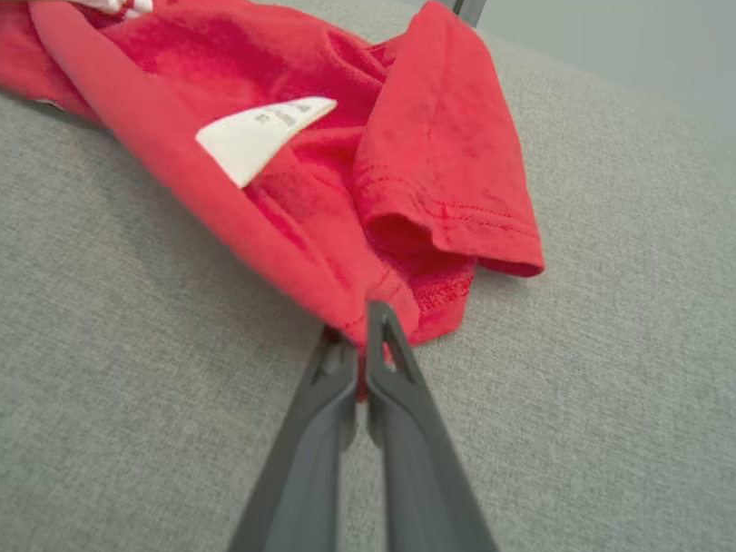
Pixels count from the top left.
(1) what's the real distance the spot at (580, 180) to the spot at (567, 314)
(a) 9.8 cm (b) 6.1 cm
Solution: (a) 9.8 cm
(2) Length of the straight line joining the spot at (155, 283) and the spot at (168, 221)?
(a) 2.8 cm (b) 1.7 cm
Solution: (a) 2.8 cm
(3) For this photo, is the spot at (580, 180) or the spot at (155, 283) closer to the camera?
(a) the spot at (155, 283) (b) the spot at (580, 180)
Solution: (a) the spot at (155, 283)
